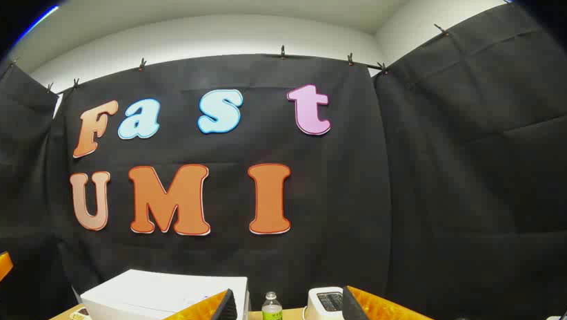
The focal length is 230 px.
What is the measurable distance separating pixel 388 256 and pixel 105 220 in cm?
132.6

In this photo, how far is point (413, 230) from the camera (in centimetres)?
80.1

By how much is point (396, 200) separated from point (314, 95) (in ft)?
2.244

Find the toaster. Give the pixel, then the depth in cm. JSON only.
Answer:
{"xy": [327, 316], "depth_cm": 42.1}

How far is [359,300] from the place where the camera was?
0.109 meters

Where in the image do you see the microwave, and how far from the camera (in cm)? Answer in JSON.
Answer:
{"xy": [158, 298], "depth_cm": 36.8}

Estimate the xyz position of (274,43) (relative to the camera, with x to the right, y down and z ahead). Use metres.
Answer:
(-0.056, -0.811, 1.170)

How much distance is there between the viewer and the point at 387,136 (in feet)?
3.456

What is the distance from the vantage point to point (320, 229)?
84.5cm

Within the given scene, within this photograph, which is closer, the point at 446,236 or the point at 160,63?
the point at 446,236

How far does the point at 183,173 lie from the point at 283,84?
624 mm

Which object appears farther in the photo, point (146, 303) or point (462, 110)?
point (462, 110)

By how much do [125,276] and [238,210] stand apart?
51.0 cm

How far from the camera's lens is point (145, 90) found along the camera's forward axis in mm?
898

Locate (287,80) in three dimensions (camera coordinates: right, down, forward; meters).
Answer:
(0.017, -0.433, 0.994)

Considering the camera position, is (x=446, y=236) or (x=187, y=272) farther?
(x=187, y=272)

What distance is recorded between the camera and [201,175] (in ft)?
2.666

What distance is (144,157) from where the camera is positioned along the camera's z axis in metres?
0.803

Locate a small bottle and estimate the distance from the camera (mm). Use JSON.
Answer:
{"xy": [272, 317], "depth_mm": 467}

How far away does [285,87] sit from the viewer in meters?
0.979
